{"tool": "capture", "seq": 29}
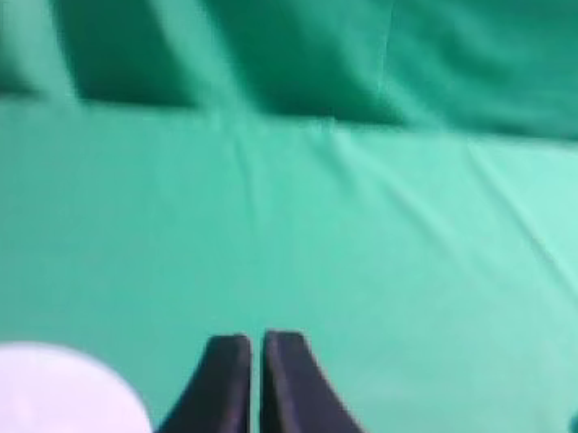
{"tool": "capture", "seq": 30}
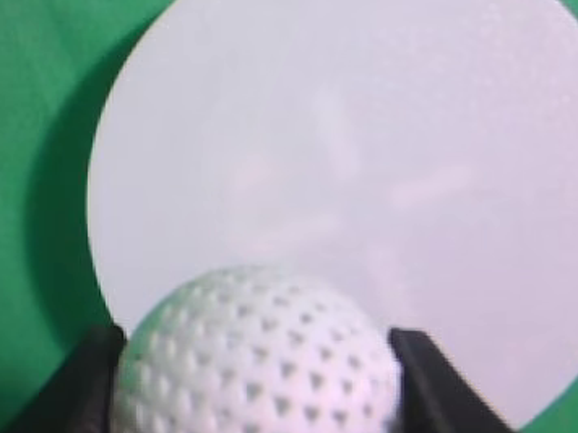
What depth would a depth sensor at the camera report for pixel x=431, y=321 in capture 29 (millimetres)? About 518 millimetres.
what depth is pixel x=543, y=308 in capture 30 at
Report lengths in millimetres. Looks like 179 millimetres.
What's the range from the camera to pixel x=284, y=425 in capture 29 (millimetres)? Estimated at 90 millimetres.
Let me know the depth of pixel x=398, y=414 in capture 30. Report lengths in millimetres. Looks like 101 millimetres.
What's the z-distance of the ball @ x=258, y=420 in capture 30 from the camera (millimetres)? Looks like 92 millimetres.
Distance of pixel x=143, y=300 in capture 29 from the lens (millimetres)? I'd say 487 millimetres.
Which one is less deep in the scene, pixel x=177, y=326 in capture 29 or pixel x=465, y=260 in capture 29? That would be pixel x=177, y=326 in capture 29.
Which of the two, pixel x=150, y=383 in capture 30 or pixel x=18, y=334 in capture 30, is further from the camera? My answer is pixel x=18, y=334 in capture 30.
